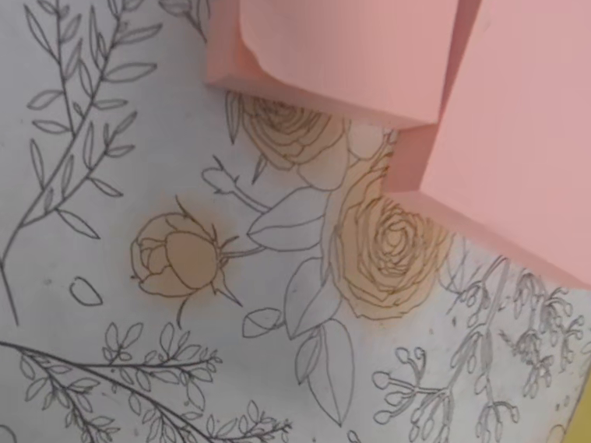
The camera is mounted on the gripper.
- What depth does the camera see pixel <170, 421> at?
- 4 inches
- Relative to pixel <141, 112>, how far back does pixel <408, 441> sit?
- 2 inches
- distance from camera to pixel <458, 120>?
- 5 inches
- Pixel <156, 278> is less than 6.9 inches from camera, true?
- yes
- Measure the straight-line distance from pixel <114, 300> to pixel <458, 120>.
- 3 inches
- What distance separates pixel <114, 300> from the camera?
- 4 inches
